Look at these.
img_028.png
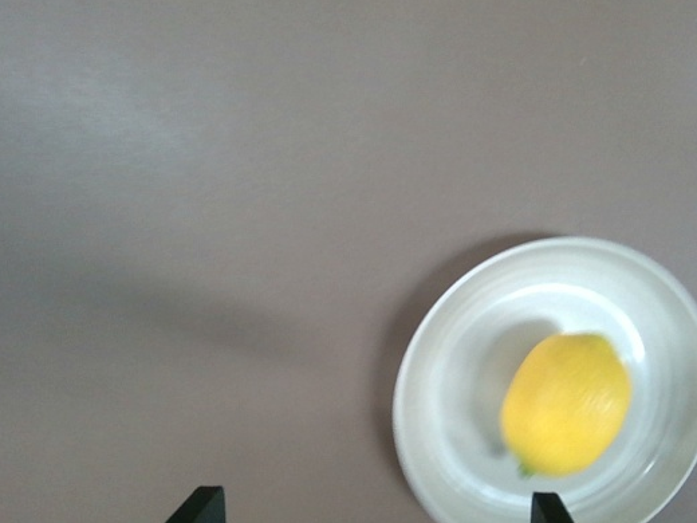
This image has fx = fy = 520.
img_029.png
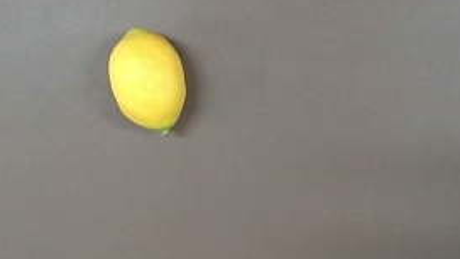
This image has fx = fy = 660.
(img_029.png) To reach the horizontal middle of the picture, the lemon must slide right.
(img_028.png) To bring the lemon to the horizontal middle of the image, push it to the left.
